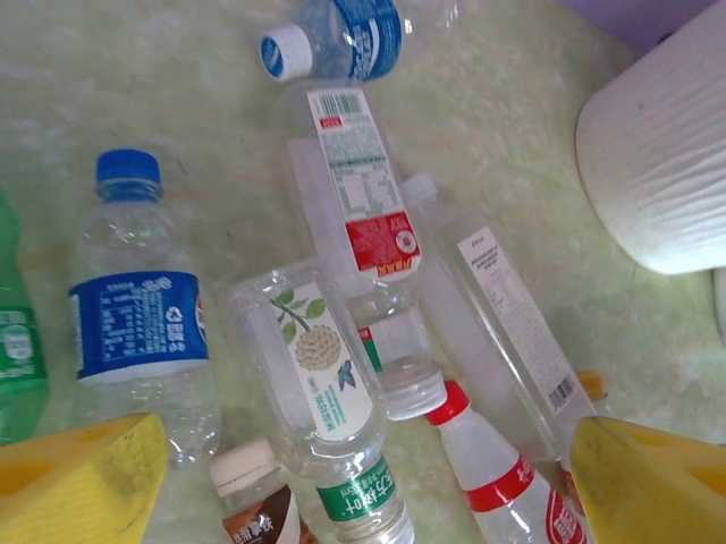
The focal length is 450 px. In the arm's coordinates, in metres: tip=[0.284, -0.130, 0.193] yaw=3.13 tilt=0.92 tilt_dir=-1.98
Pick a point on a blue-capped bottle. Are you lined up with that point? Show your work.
Blue-capped bottle: pixel (134, 294)
Spot straight below the gripper: (222, 412)
Offset right in the picture: about -0.053 m
Offset up in the picture: about 0.047 m
Picture right, in the arm's axes = (cos(yaw), sin(yaw)) = (cos(3.13), sin(3.13)) = (-1.000, 0.012)
Picture up, in the arm's axes = (-sin(yaw), cos(yaw)) = (-0.012, -1.000)
Move = offset right * picture right + offset up * picture up = -0.053 * (-1.000, 0.012) + 0.047 * (-0.012, -1.000) = (0.052, -0.048) m
Goal = tip + move = (0.284, -0.130) + (0.052, -0.048) = (0.336, -0.178) m
Distance to move = sqrt(0.052^2 + (-0.048)^2) = 0.071 m
Lined up (within 0.02 m)? 0.071 >= 0.02, so no
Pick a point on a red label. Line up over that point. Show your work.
Red label: pixel (497, 493)
Spot straight below the gripper: (222, 412)
Offset right in the picture: about 0.162 m
Offset up in the picture: about -0.045 m
Picture right, in the arm's axes = (cos(yaw), sin(yaw)) = (cos(3.13), sin(3.13)) = (-1.000, 0.012)
Picture up, in the arm's axes = (-sin(yaw), cos(yaw)) = (-0.012, -1.000)
Move = offset right * picture right + offset up * picture up = 0.162 * (-1.000, 0.012) + (-0.045) * (-0.012, -1.000) = (-0.161, 0.047) m
Goal = tip + move = (0.284, -0.130) + (-0.161, 0.047) = (0.123, -0.083) m
Distance to move = sqrt((-0.161)^2 + 0.047^2) = 0.168 m
Lined up to begin with (within 0.02 m)? 0.168 >= 0.02, so no
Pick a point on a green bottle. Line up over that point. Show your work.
Green bottle: pixel (24, 388)
Spot straight below the gripper: (222, 412)
Offset right in the picture: about -0.086 m
Offset up in the picture: about 0.006 m
Picture right, in the arm's axes = (cos(yaw), sin(yaw)) = (cos(3.13), sin(3.13)) = (-1.000, 0.012)
Picture up, in the arm's axes = (-sin(yaw), cos(yaw)) = (-0.012, -1.000)
Move = offset right * picture right + offset up * picture up = -0.086 * (-1.000, 0.012) + 0.006 * (-0.012, -1.000) = (0.086, -0.007) m
Goal = tip + move = (0.284, -0.130) + (0.086, -0.007) = (0.370, -0.137) m
Distance to move = sqrt(0.086^2 + (-0.007)^2) = 0.086 m
Lined up to begin with (within 0.02 m)? 0.086 >= 0.02, so no
